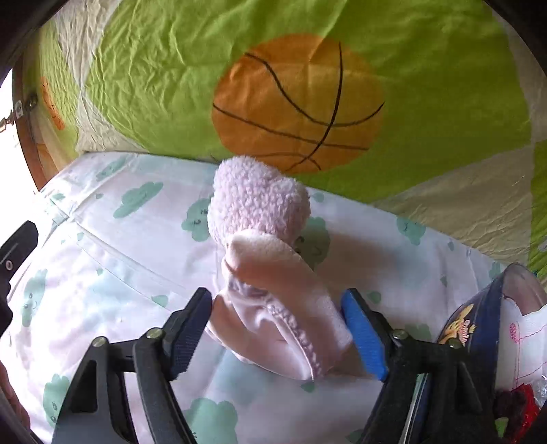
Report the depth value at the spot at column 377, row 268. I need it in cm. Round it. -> approximately 17 centimetres
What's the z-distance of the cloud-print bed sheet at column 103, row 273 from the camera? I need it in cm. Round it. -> approximately 13 centimetres
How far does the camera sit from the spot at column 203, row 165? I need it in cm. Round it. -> approximately 24 centimetres
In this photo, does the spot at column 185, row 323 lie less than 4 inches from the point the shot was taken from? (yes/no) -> yes
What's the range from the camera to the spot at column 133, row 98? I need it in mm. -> approximately 159 millimetres
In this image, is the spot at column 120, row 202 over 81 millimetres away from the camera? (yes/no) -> yes
